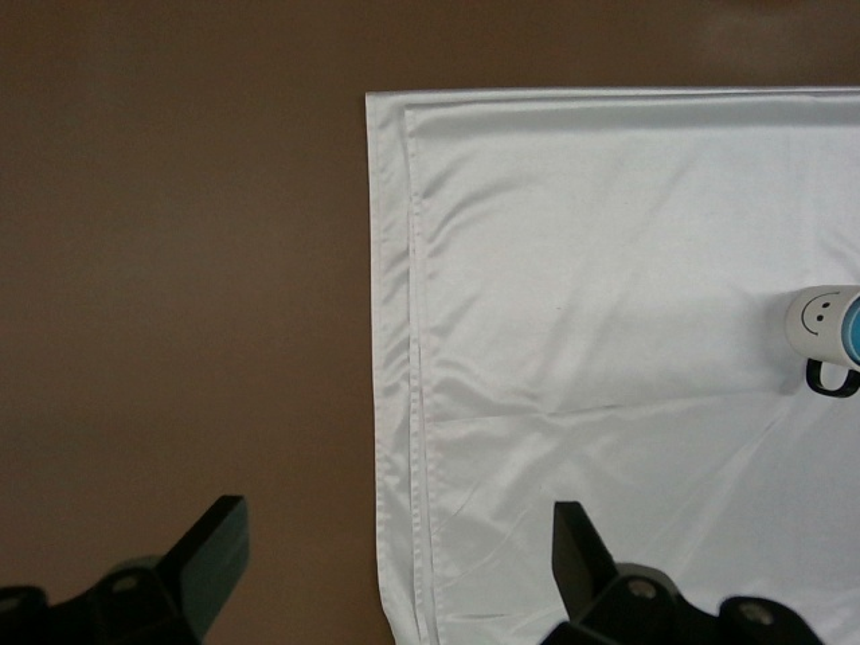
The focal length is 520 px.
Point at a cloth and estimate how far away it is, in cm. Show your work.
Location: (593, 255)
Edges: (374, 366), (802, 366)
Apparent size = 802 - 374 = 428 px
Real size ~ 50.8 cm
Distance from the camera = focal length * real size / apparent size = 520 * 50.8 / 428 = 61.7 cm
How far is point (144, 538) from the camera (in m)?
0.610
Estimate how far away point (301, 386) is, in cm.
60.1
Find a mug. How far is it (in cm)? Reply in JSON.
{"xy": [823, 319], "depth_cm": 54.8}
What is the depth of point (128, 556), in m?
0.612
